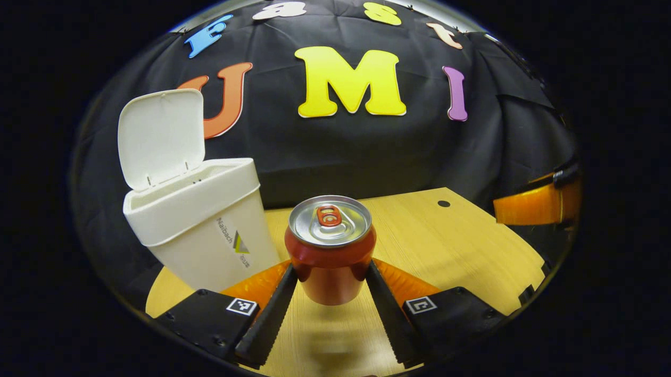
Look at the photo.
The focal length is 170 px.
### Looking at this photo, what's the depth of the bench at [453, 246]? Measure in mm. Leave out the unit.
342

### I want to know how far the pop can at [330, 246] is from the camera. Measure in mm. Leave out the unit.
91

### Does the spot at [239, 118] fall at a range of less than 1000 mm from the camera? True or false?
True

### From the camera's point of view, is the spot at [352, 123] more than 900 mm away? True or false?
False

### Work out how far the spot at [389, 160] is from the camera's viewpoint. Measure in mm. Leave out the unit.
554

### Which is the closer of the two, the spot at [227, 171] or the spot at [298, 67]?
spot at [227, 171]

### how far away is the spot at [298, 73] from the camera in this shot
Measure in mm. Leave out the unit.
387

